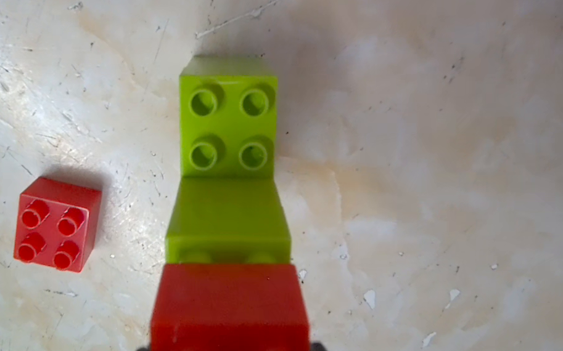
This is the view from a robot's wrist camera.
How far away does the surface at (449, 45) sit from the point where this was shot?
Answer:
about 0.193 m
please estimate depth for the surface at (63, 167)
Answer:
about 0.187 m
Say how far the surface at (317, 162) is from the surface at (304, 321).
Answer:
about 0.123 m
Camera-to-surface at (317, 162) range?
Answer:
about 0.204 m
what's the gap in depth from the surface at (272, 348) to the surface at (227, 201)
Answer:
about 0.037 m
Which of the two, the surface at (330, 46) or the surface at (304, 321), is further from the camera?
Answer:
the surface at (330, 46)
